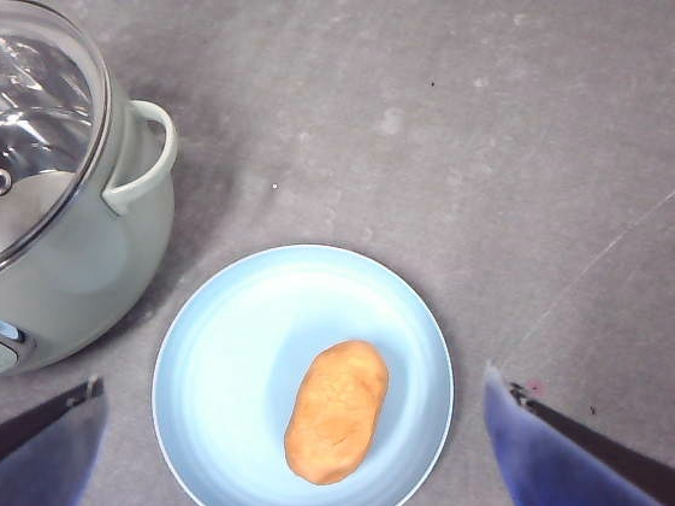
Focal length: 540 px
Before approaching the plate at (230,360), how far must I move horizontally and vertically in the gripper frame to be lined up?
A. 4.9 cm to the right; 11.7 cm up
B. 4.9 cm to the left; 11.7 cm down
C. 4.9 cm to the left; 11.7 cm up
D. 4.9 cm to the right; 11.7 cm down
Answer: B.
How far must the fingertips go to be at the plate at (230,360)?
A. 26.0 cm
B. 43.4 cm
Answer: A.
